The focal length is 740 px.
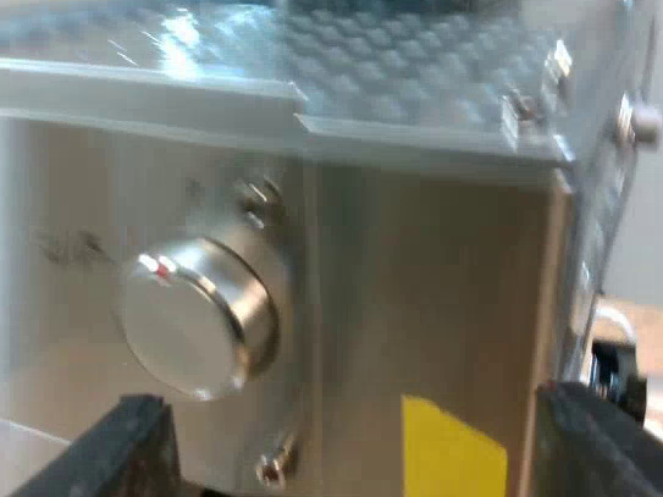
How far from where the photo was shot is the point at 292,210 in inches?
6.61

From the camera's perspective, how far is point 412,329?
166mm

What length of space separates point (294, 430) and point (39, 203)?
0.09 metres

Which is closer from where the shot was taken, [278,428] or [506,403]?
[506,403]

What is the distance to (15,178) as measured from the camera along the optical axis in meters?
0.20

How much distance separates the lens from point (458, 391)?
0.549 feet

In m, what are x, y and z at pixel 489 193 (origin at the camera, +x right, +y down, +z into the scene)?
(0.032, -0.011, 0.149)

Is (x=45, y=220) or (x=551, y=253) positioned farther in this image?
(x=45, y=220)

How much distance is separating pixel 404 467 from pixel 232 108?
0.10 meters

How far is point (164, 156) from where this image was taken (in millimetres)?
177

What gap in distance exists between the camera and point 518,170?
0.14 meters

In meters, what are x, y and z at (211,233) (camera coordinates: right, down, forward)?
(-0.029, -0.004, 0.180)

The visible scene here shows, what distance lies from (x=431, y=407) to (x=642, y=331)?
0.57m

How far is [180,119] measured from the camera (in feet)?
0.56

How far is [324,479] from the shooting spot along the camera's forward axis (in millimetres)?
194

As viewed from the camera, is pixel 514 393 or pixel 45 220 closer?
pixel 514 393

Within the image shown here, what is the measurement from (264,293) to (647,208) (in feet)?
1.96
